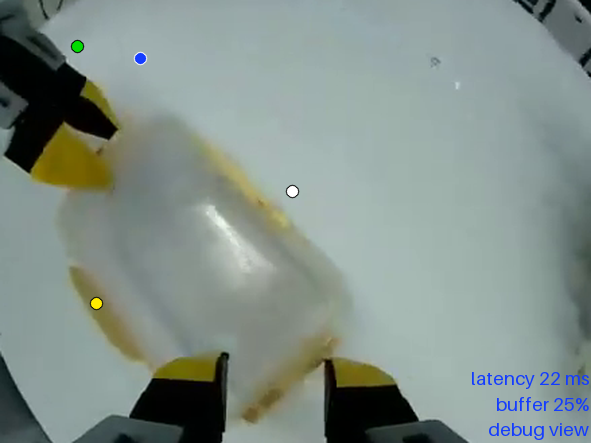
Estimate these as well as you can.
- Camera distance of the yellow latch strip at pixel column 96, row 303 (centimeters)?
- 18.9 cm
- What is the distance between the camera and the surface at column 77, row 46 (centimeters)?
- 28.1 cm
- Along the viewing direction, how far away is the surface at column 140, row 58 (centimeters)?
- 26.4 cm
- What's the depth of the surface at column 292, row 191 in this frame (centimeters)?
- 22.3 cm
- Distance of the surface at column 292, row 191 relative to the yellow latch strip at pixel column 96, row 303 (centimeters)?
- 19.1 cm
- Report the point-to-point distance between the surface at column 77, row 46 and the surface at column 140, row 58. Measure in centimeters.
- 17.1 cm
